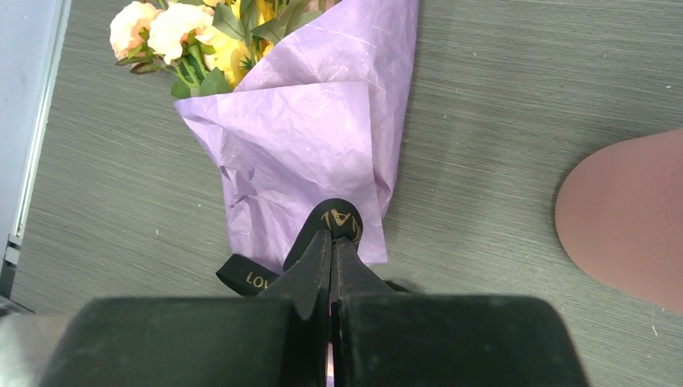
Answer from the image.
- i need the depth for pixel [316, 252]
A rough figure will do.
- approximately 115 mm
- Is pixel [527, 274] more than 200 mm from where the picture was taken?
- yes
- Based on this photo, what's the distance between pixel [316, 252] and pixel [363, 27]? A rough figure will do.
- approximately 202 mm
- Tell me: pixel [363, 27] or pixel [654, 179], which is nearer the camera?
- pixel [654, 179]
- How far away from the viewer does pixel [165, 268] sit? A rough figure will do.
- approximately 416 mm
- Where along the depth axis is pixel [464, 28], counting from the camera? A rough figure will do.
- approximately 327 mm
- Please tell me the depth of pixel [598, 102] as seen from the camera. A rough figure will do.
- approximately 297 mm
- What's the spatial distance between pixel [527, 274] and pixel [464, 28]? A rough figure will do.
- approximately 234 mm
